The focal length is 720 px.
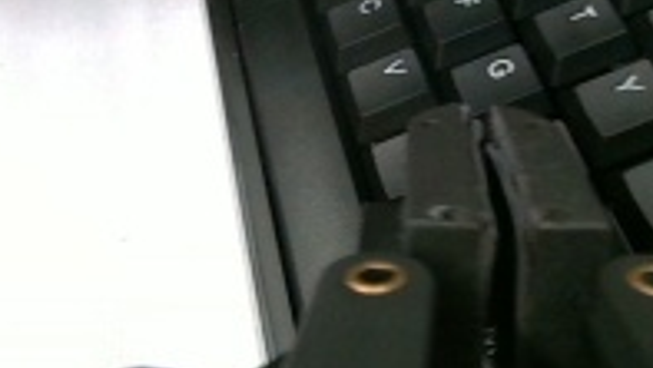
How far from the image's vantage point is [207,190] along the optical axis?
0.163 meters

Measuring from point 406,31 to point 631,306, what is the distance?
0.314ft

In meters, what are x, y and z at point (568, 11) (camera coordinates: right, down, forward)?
(0.047, -0.033, 0.134)

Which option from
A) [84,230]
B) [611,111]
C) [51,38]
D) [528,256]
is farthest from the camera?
[51,38]

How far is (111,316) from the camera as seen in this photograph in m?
0.155

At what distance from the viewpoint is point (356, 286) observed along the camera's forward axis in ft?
0.219

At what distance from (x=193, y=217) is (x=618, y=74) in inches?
3.64

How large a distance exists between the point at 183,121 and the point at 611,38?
9.9 centimetres

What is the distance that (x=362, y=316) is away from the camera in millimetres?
63

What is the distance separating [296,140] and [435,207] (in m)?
0.073

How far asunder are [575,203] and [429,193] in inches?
0.60

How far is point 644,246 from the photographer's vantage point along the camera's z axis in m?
0.113

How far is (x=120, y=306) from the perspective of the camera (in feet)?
0.510

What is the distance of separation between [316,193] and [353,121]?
19 mm

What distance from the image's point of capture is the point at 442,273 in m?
0.073

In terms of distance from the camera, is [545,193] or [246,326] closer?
[545,193]

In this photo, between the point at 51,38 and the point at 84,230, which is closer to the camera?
the point at 84,230

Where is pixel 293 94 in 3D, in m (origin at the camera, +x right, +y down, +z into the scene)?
(-0.007, -0.019, 0.150)

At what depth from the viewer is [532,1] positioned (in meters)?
0.141

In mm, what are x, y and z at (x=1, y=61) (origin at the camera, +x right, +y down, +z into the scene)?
(-89, -34, 207)

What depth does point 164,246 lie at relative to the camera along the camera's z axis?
0.523ft

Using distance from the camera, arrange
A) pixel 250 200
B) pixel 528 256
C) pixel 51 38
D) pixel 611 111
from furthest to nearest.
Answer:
1. pixel 51 38
2. pixel 250 200
3. pixel 611 111
4. pixel 528 256

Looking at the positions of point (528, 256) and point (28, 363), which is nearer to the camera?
point (528, 256)
